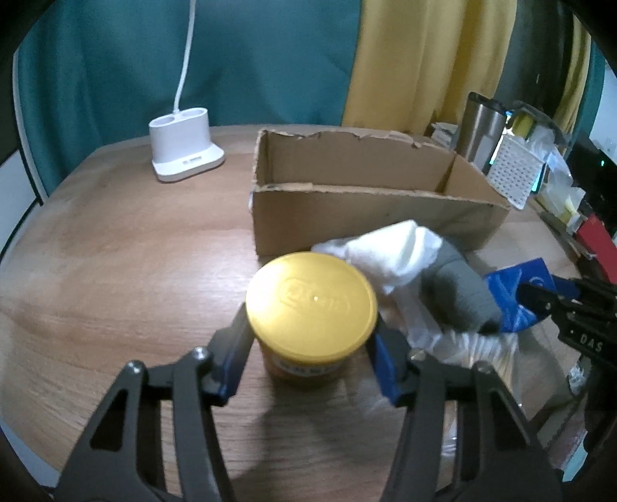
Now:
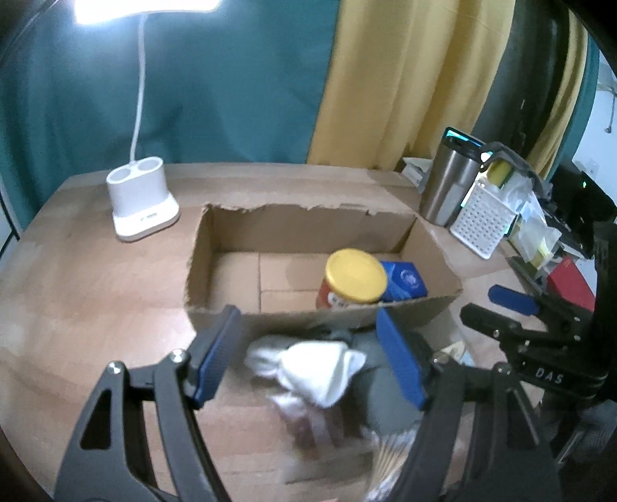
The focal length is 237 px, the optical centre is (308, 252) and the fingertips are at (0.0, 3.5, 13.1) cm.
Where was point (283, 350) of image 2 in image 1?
[350, 241]
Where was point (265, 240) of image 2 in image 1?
[319, 171]
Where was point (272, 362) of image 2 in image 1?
[339, 256]
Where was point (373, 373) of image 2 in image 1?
[450, 266]
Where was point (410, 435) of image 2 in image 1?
[497, 343]
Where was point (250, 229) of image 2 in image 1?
[305, 158]
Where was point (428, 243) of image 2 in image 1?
[470, 174]
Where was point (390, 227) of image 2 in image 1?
[434, 162]
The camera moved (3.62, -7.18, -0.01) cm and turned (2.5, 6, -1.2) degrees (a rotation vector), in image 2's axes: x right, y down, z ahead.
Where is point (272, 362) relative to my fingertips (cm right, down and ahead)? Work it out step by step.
Same point in image 1: (339, 256)
Lens distortion: too large to triangulate
Estimated depth ≈ 15.8 cm
Right of the camera ≈ -2.6 cm
Down from the camera ≈ 8.0 cm
From the fingertips = (right, down, depth) − fingertips = (-2.6, 8.0, 15.8) − (0.0, 3.5, 13.1) = (-2.6, 4.5, 2.7) cm
Between the fingers? no
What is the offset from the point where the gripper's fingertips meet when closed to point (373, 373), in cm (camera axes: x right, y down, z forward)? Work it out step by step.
Same point in image 1: (450, 266)
Lens distortion: too large to triangulate
Estimated depth ≈ 15.3 cm
Right of the camera ≈ 4.8 cm
Down from the camera ≈ 8.9 cm
From the fingertips = (right, down, depth) − fingertips = (4.8, 8.9, 15.3) − (0.0, 3.5, 13.1) = (4.8, 5.4, 2.2) cm
Between the fingers? no
